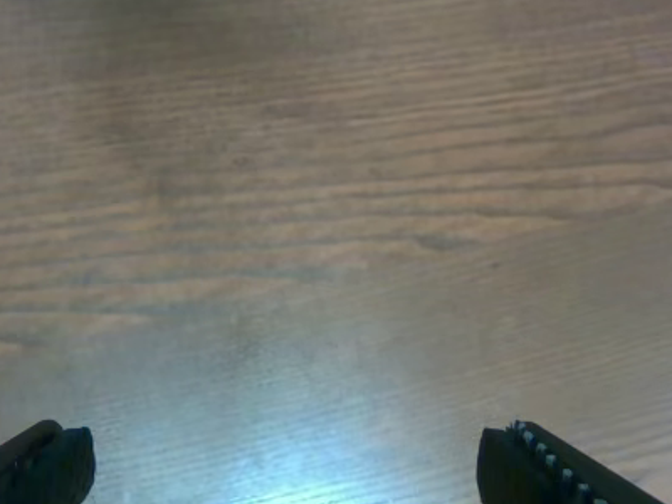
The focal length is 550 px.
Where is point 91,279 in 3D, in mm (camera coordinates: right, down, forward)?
(-139, 16, 299)

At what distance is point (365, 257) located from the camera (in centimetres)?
34.0

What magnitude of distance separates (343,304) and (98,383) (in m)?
0.150

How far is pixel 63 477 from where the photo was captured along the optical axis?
8.7cm

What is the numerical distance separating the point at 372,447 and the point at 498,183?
0.186 meters

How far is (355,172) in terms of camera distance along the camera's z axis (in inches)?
13.39

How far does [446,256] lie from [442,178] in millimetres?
49

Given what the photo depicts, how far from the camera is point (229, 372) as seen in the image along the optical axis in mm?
317

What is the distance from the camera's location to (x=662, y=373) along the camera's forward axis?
39.1cm

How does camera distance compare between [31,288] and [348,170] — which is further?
[348,170]

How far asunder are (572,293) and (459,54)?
0.568 ft

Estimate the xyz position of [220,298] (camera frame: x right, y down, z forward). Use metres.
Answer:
(-0.068, 0.027, 0.317)

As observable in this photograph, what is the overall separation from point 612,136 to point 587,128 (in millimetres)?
20

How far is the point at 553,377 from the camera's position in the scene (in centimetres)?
37.0

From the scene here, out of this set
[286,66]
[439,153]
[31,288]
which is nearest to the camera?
[31,288]

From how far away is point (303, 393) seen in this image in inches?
12.90

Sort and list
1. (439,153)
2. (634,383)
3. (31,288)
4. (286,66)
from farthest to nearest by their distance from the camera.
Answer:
1. (634,383)
2. (439,153)
3. (286,66)
4. (31,288)

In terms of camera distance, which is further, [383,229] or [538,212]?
[538,212]

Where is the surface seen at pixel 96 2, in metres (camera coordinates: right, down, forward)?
(-0.138, -0.144, 0.304)

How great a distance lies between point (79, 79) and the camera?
301 mm

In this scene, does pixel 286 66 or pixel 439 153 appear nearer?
pixel 286 66

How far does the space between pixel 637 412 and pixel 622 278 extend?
9.2 cm

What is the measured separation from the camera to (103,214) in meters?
0.302
